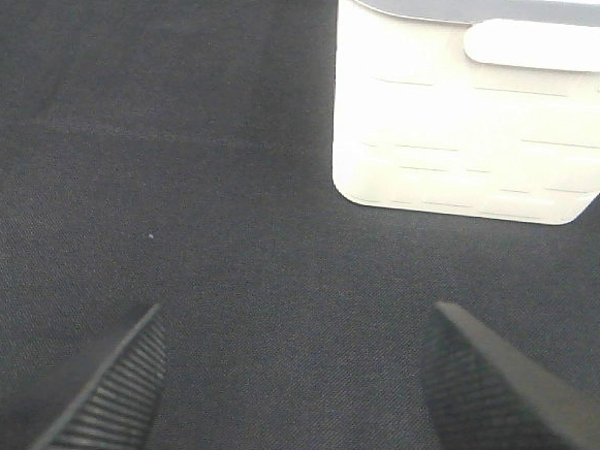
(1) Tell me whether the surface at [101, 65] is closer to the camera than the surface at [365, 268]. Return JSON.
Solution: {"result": false}
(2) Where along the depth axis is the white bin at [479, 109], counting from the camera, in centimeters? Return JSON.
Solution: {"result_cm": 33.8}
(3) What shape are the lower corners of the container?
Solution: They are rounded.
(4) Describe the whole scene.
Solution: A white plastic container with a grey rim or lid stands at the upper right on a dark fabric surface, partly cut off by the edge of the photo. Two ribbed gripper fingers reach in from the bottom, with nothing between them. The rest of the surface is mostly bare, with a faint crease and a tiny pale speck.
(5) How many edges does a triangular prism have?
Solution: Nine edges
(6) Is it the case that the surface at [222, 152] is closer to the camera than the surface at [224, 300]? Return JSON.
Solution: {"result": false}
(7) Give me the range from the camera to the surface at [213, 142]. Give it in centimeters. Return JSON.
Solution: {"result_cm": 49.0}
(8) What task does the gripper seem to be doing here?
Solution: It isn't clear from this one photo, as the gripper is open and holds nothing.
